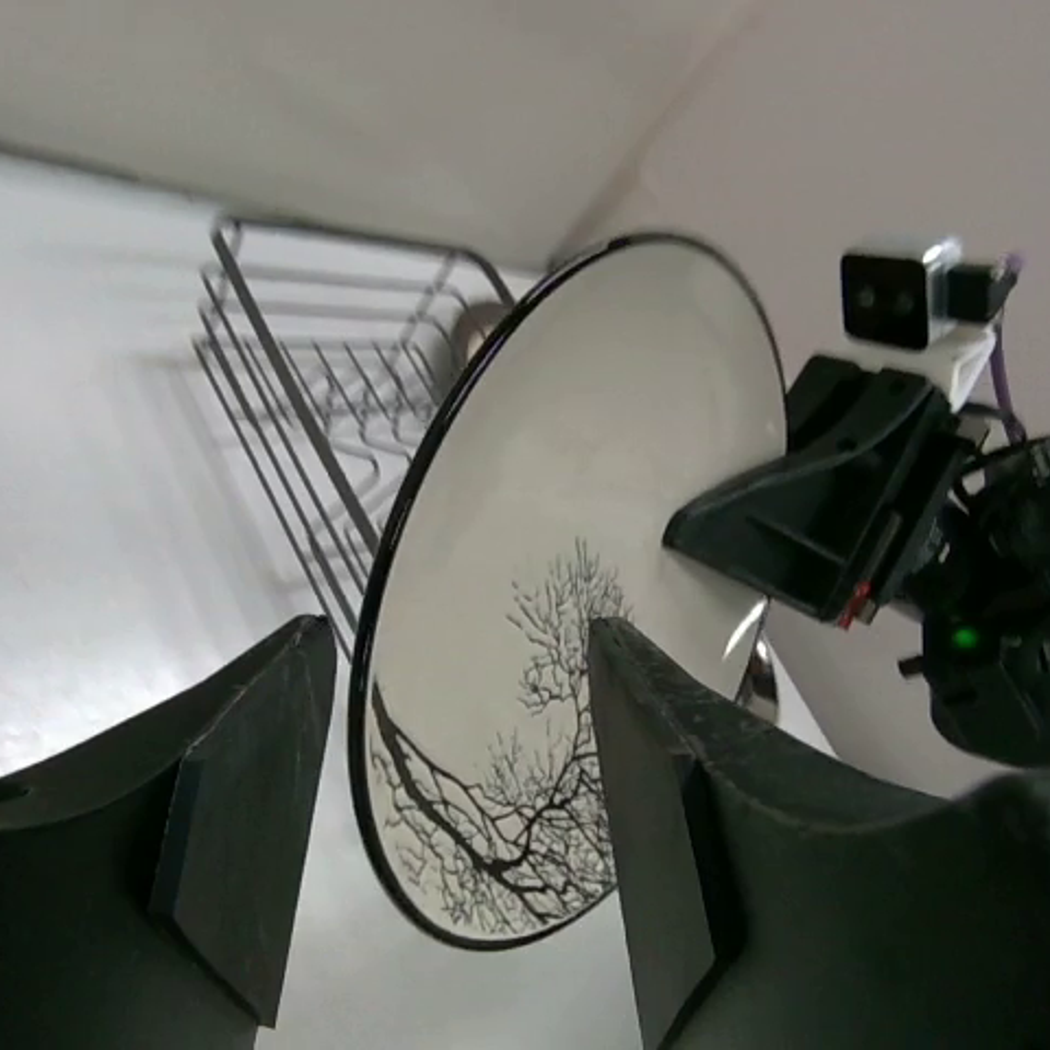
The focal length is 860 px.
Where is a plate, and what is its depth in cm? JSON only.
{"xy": [624, 392], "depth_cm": 24.0}
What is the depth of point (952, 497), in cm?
37.1
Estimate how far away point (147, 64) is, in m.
0.590
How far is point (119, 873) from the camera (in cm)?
6.6
